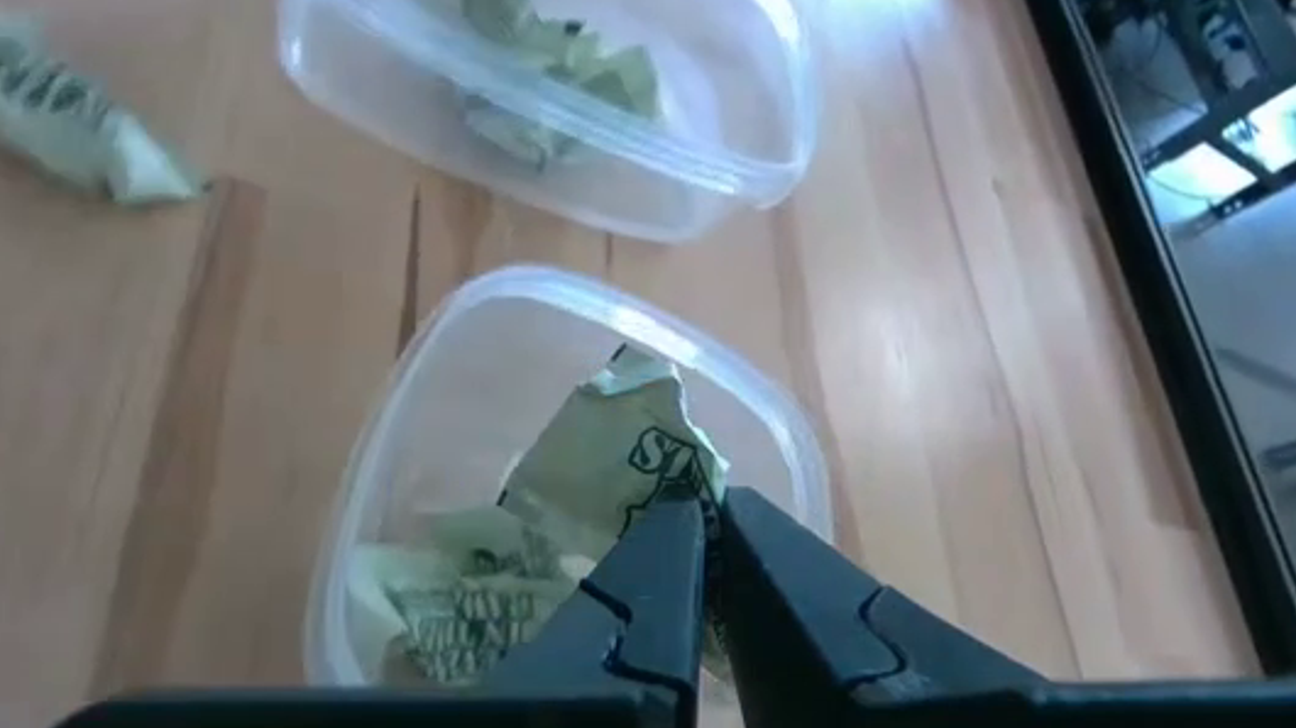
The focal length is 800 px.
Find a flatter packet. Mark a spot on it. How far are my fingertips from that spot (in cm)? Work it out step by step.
Where the fingertips would meet: at (731, 530), depth ≈ 10.9 cm
Flatter packet: at (45, 113), depth ≈ 15.4 cm
Forward = object depth − fingertip depth = 15.4 − 10.9 = 4.5 cm
Right of the fingertips ≈ -12.9 cm
Down from the fingertips ≈ -7.3 cm
Straight-line distance = √(forward² + right² + down²) = √(4.5² + (-12.9)² + (-7.3)²) = 15.5 cm
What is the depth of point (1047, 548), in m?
0.282
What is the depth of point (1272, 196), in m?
3.266
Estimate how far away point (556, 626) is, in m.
0.068
